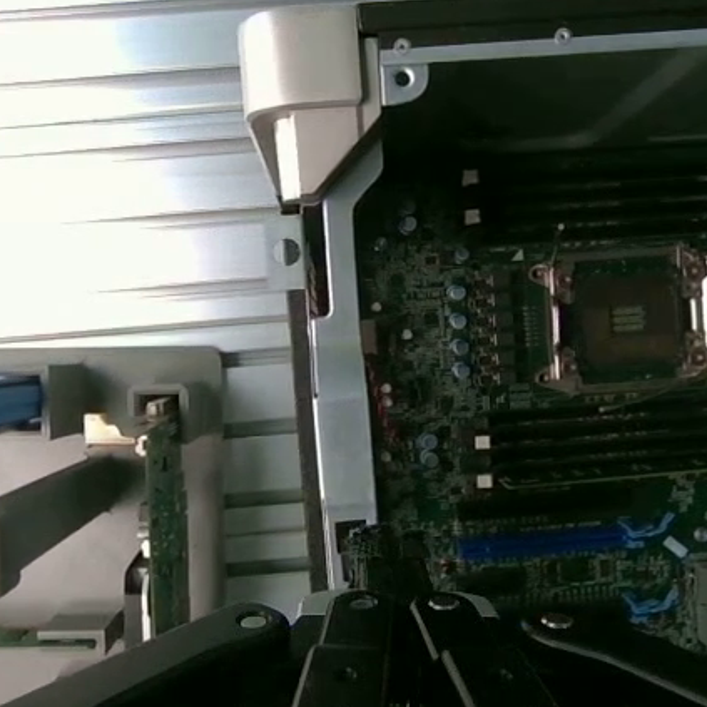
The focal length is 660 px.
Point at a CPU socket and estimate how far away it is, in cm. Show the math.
Position in the image: (625, 306)
Endpoints: (551, 324), (701, 316)
Size in the image = √((701 - 551)² + (324 - 316)²) = 150 px
Real size ≈ 8.0 cm
Depth = focal length × real size / size in the image = 660 × 8.0 / 150 = 35.2 cm
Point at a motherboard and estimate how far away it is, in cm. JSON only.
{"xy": [625, 355], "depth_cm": 35.1}
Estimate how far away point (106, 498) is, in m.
0.358
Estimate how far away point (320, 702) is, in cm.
8.0
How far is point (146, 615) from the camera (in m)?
0.292
